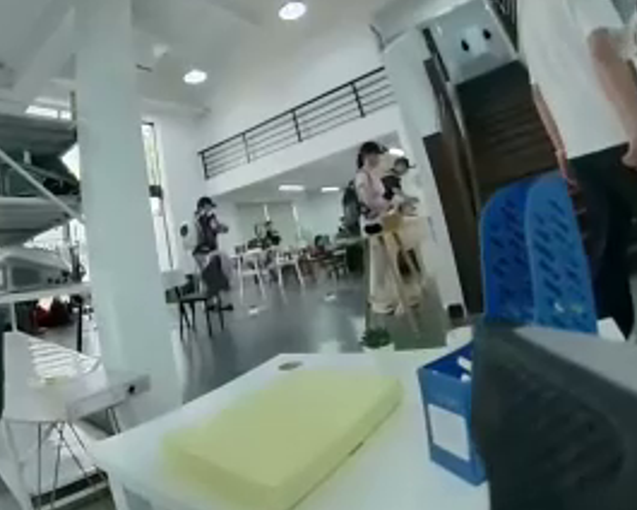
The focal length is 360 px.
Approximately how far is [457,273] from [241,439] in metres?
2.387

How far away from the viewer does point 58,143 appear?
64.36 inches

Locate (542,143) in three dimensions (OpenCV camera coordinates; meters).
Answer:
(2.431, -1.036, 3.655)

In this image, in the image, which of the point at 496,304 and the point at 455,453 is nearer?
the point at 455,453

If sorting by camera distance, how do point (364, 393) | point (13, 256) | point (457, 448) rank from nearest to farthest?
1. point (457, 448)
2. point (364, 393)
3. point (13, 256)

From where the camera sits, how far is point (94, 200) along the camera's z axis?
1.377m

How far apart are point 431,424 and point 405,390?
0.245 meters

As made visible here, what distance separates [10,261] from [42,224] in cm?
50.9

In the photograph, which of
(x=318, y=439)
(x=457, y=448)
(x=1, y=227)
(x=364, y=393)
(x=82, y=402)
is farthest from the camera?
(x=1, y=227)

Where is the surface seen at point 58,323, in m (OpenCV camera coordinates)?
(-4.368, 1.462, 5.501)

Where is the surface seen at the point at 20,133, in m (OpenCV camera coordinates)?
(-1.504, -0.539, 1.379)

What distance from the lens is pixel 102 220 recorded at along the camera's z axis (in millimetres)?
1358

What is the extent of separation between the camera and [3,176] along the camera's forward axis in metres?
1.198

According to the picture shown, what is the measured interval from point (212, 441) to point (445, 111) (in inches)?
171.24

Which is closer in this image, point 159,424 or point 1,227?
point 159,424

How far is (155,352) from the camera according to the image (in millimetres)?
1504

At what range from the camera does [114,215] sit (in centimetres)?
139.7

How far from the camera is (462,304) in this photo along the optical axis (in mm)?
2675

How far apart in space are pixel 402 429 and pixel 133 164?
4.903 ft

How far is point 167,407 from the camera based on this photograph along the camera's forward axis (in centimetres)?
152.2

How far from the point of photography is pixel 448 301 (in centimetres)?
275.1

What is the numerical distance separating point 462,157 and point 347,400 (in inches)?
157.76

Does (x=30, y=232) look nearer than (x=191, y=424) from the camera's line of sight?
No
